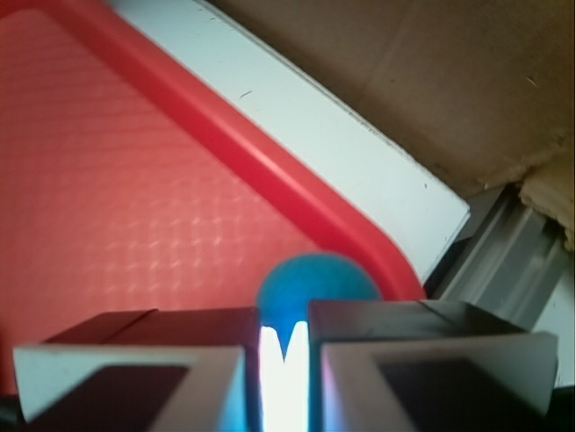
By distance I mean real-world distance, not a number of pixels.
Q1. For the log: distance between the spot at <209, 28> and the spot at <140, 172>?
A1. Roughly 84 millimetres.

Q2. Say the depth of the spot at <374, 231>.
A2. Roughly 103 millimetres.

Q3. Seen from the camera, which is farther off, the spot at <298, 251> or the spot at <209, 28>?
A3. The spot at <209, 28>.

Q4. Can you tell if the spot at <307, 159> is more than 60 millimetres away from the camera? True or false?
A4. True.

